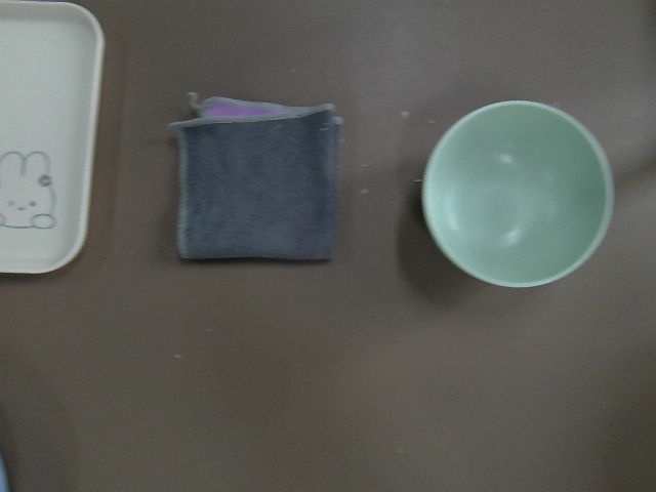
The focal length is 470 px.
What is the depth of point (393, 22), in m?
0.405
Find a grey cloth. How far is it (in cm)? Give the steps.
Pixel: (258, 168)
Opposite edges: (180, 178), (337, 179)
Apparent size = √((337 - 180)² + (179 - 178)²) = 157 px
Real size ≈ 12.7 cm
Distance = focal length · real size / apparent size = 470 · 12.7 / 157 = 38.0 cm
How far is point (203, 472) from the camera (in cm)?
37.1
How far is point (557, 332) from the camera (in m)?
0.387
